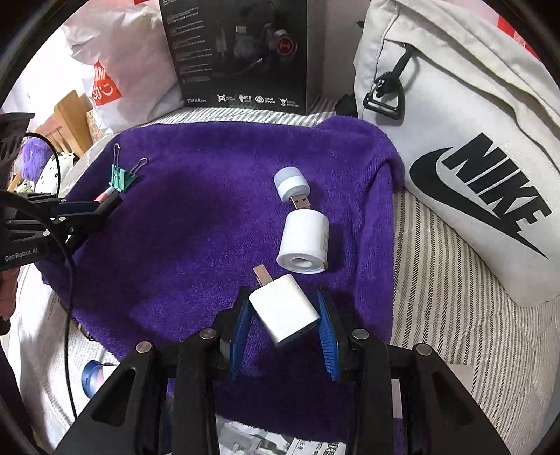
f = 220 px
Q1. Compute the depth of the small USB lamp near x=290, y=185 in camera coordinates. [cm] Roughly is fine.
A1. 15 cm.

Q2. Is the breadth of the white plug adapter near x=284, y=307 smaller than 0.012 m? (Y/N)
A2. N.

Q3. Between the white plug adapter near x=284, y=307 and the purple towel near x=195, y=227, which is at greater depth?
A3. The purple towel.

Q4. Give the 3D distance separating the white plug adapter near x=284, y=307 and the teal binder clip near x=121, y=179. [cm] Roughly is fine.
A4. 22 cm.

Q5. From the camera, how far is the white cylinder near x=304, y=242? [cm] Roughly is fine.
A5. 12 cm.

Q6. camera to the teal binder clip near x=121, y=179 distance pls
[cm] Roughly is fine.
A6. 18 cm.

